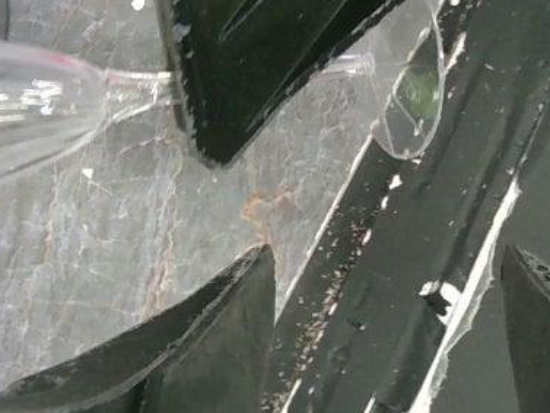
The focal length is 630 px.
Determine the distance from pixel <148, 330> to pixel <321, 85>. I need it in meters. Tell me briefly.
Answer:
The estimated distance from pixel <321, 85> to pixel <148, 330> is 0.266 m.
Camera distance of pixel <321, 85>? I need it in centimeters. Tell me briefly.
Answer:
From the lens, pixel <321, 85> is about 35.0 cm away.
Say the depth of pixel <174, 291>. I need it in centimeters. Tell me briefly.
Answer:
Measured from the camera, pixel <174, 291> is 34.4 cm away.
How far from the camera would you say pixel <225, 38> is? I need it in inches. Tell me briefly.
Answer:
The range from the camera to pixel <225, 38> is 6.1 in.
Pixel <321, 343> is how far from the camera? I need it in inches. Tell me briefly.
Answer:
From where the picture was taken, pixel <321, 343> is about 13.0 in away.
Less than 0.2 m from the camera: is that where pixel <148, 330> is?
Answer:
Yes
